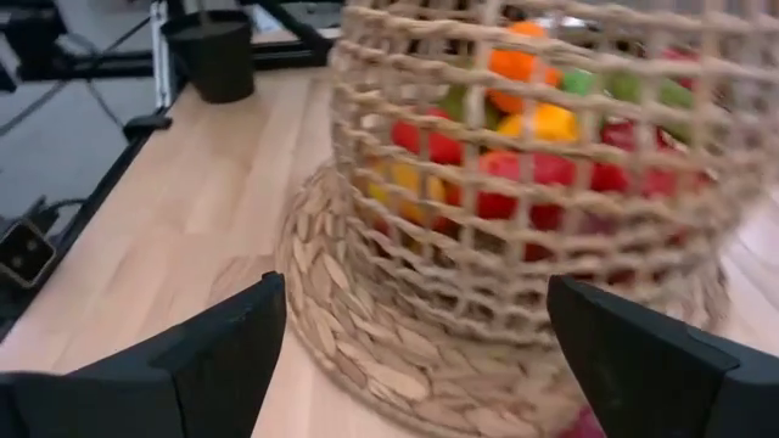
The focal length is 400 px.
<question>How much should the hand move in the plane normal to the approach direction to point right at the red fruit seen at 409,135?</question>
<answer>right: 2 millimeters, then up: 23 millimeters</answer>
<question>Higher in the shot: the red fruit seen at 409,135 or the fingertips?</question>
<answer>the red fruit seen at 409,135</answer>
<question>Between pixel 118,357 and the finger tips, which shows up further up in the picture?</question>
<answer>the finger tips</answer>
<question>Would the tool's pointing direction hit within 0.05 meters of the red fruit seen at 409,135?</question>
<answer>yes</answer>
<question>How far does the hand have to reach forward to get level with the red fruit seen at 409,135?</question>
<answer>around 128 millimeters</answer>
